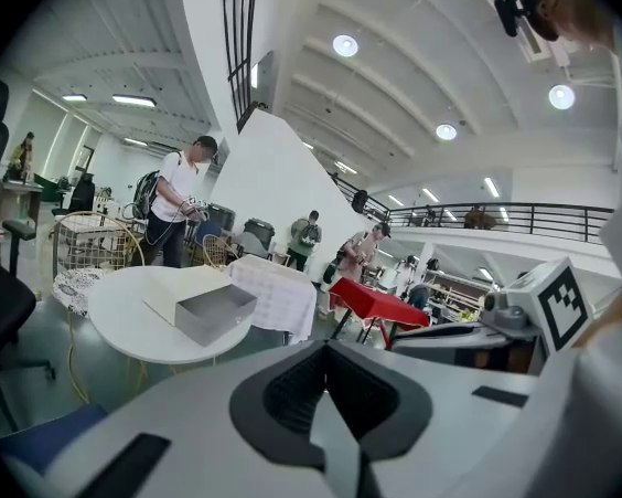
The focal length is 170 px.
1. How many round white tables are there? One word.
One
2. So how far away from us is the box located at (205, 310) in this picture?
0.35 m.
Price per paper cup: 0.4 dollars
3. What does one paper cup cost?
One paper cup costs 0.4 dollars.
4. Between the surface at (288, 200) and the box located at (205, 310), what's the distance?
3.74 m.
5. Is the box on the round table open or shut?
Open
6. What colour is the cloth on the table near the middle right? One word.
Red
